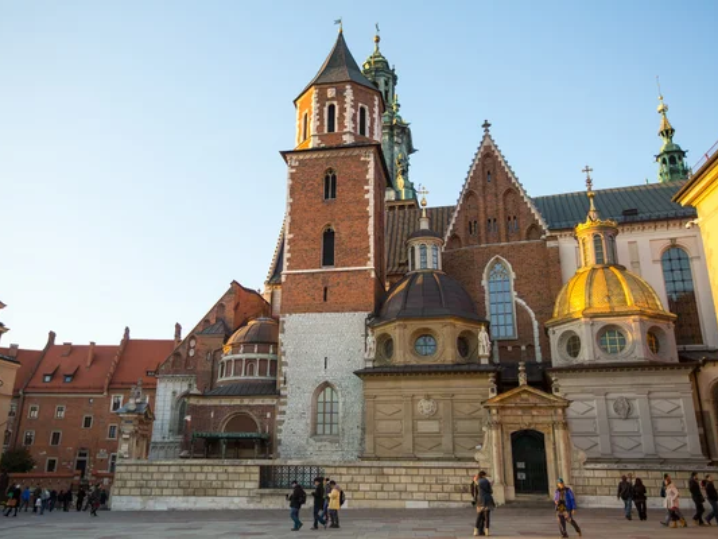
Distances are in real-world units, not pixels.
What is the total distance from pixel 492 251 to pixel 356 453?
45.3 ft

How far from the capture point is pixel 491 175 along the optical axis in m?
37.6

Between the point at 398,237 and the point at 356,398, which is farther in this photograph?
the point at 398,237

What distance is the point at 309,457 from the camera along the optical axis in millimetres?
30167

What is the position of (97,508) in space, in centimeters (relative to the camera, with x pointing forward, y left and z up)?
(2721, 1115, -1020)

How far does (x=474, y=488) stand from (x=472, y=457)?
7.70 meters

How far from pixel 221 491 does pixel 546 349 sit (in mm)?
18082

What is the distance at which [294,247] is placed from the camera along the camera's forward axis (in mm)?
34406

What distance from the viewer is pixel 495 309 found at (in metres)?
35.1

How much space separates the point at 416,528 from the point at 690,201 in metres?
13.9

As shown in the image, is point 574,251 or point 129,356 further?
point 129,356

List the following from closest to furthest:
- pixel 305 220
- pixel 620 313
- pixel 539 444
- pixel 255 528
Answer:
1. pixel 255 528
2. pixel 539 444
3. pixel 620 313
4. pixel 305 220

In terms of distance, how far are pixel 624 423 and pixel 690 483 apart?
1001cm

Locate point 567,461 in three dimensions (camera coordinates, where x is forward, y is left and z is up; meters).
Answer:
(23.42, -7.61, -7.00)

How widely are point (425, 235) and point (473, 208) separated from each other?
408 centimetres

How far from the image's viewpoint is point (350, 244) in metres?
33.7

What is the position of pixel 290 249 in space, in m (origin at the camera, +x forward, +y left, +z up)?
(34.47, 3.70, 1.05)

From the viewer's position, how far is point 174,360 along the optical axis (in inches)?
1580

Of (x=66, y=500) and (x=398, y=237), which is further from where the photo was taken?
(x=398, y=237)

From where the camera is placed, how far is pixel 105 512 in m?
25.0

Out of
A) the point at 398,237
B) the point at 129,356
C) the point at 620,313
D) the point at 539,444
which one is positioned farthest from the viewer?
the point at 129,356

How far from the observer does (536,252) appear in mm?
35439

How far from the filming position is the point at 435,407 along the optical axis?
2894 centimetres
